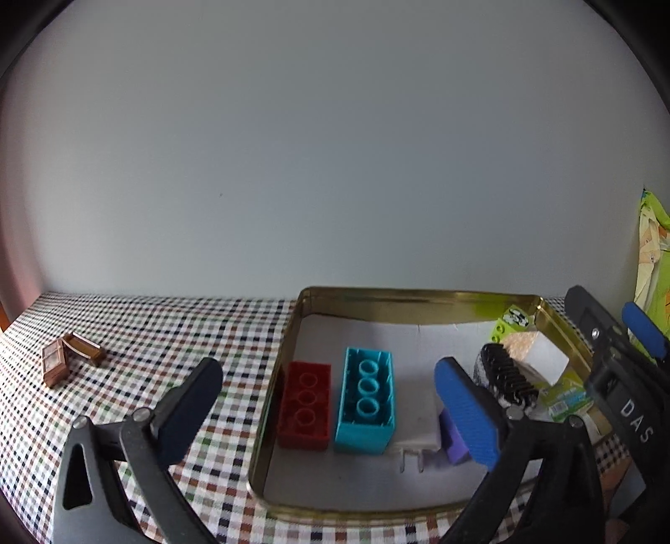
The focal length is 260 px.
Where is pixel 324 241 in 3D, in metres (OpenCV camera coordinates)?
(-0.004, -0.043, 0.256)

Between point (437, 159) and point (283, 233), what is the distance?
174mm

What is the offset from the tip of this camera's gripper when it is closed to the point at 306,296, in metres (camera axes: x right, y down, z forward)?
(-0.018, -0.025, 0.082)

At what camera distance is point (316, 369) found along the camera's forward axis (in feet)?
0.462

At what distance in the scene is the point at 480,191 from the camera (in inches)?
9.11

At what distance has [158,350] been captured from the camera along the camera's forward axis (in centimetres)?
19.7

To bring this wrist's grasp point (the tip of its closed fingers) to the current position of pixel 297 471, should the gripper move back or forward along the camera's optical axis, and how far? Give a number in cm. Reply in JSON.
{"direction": "back", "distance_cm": 2.9}

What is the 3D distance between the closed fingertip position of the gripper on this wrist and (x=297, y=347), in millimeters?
55

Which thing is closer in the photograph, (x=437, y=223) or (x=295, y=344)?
(x=295, y=344)

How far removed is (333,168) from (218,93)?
142 millimetres

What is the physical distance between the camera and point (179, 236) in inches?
9.71

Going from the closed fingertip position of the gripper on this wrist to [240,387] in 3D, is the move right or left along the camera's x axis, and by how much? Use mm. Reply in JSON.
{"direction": "left", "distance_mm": 64}

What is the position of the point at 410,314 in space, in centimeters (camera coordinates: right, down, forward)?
(7.3, 2.6, 22.1)

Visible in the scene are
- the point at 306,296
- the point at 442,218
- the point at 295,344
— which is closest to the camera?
the point at 295,344

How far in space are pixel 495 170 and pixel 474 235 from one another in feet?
0.265

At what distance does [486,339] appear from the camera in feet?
0.643

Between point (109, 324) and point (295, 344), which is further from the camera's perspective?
point (109, 324)

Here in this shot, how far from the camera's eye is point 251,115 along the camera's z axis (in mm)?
196

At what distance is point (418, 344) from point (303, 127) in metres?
0.215

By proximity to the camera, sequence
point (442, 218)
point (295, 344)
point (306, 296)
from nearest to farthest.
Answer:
point (295, 344) → point (306, 296) → point (442, 218)

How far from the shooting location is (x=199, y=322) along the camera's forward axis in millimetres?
235

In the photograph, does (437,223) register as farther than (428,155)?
Yes

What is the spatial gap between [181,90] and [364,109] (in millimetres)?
190

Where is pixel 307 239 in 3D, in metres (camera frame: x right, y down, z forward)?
(-0.021, -0.045, 0.254)

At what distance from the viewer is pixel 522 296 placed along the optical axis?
21.4 centimetres

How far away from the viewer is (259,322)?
23.8cm

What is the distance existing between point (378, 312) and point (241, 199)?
16.9 centimetres
